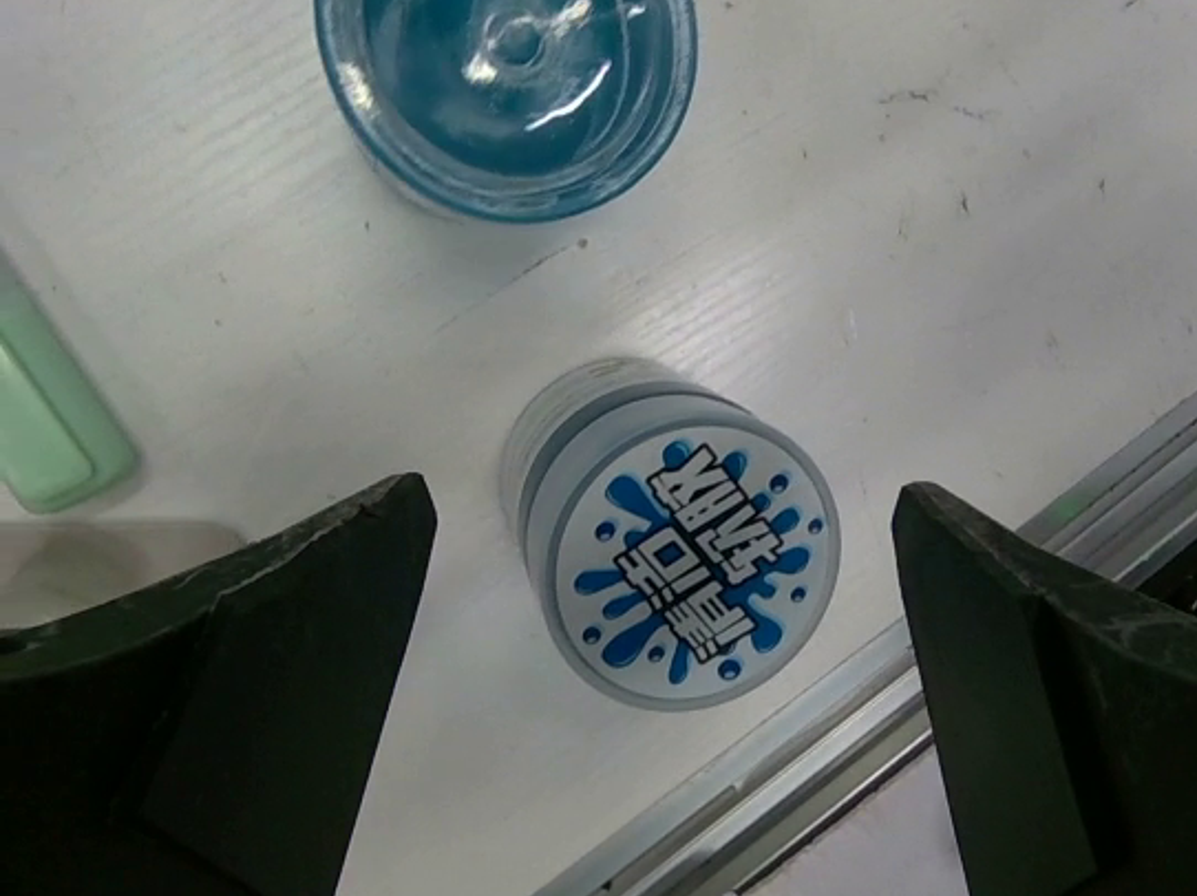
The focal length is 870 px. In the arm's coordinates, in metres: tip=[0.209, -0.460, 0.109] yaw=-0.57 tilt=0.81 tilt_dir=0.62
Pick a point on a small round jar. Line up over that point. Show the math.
Small round jar: at (674, 524)
Spot straight below the gripper: (628, 475)
Error right in the image ≈ 0.009 m
Error up in the image ≈ -0.011 m
Image right, in the arm's axes = (cos(yaw), sin(yaw)) = (cos(-0.57), sin(-0.57)) = (0.842, -0.540)
Image up, in the arm's axes = (-sin(yaw), cos(yaw)) = (0.540, 0.842)
Move = error right × image right + error up × image up = 0.009 × (0.842, -0.540) + (-0.011) × (0.540, 0.842) = (0.002, -0.014) m
Goal = tip + move = (0.209, -0.460) + (0.002, -0.014) = (0.211, -0.474) m
Length of the move = √(0.002² + (-0.014)²) = 0.014 m
Lined up to begin with (within 0.02 m)? 0.014 < 0.02, so yes
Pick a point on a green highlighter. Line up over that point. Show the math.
Green highlighter: at (67, 449)
Spot straight below the gripper: (628, 475)
Error right in the image ≈ -0.107 m
Error up in the image ≈ 0.002 m
Image right, in the arm's axes = (cos(yaw), sin(yaw)) = (cos(-0.57), sin(-0.57)) = (0.842, -0.540)
Image up, in the arm's axes = (-sin(yaw), cos(yaw)) = (0.540, 0.842)
Move = error right × image right + error up × image up = -0.107 × (0.842, -0.540) + 0.002 × (0.540, 0.842) = (-0.089, 0.059) m
Goal = tip + move = (0.209, -0.460) + (-0.089, 0.059) = (0.120, -0.401) m
Length of the move = √((-0.089)² + 0.059²) = 0.107 m
Lined up to begin with (within 0.02 m)? 0.107 ≥ 0.02, so no
